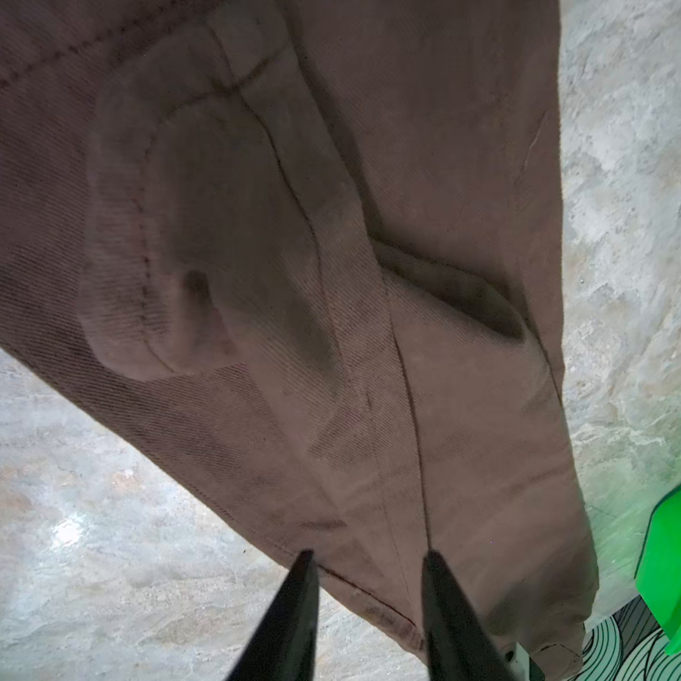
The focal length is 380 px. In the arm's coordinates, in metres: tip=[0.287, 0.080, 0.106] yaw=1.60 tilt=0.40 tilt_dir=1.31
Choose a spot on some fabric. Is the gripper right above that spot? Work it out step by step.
Fabric: pixel (235, 206)
Going straight down, the gripper lands at: (291, 380)
Gap right in the image ≈ -0.010 m
Gap up in the image ≈ 0.062 m
Image right, in the arm's axes = (cos(yaw), sin(yaw)) = (cos(1.60), sin(1.60)) = (-0.029, 1.000)
Image up, in the arm's axes = (-sin(yaw), cos(yaw)) = (-1.000, -0.029)
Move = gap right * image right + gap up * image up = -0.010 * (-0.029, 1.000) + 0.062 * (-1.000, -0.029) = (-0.062, -0.012) m
Goal = tip + move = (0.287, 0.080) + (-0.062, -0.012) = (0.225, 0.068) m
Length of the move = sqrt((-0.062)^2 + (-0.012)^2) = 0.063 m
Lined up (within 0.02 m)? 0.063 >= 0.02, so no
